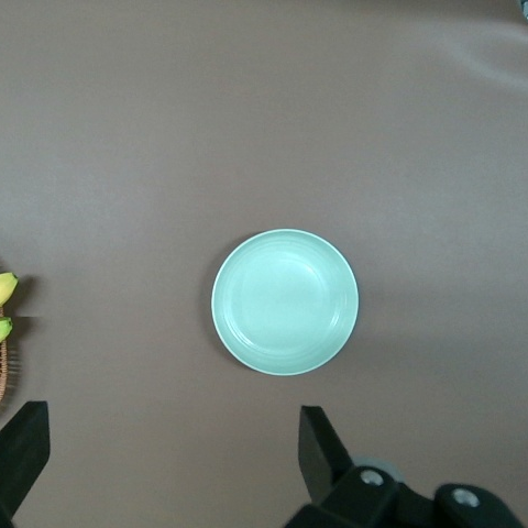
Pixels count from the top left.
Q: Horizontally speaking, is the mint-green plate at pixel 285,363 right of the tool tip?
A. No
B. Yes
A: B.
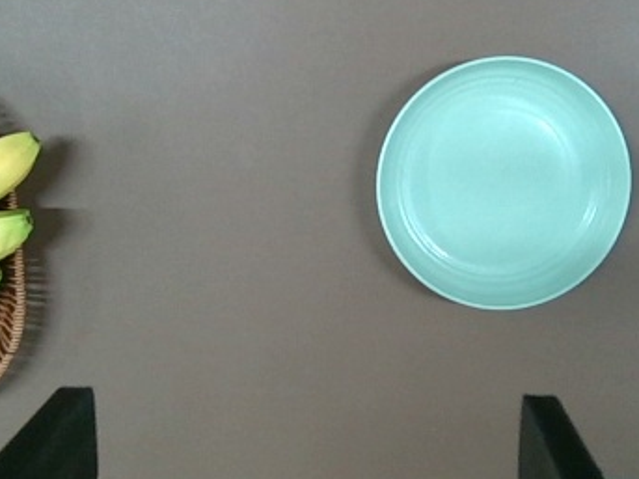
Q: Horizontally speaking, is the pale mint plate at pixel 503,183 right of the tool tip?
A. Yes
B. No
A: A.
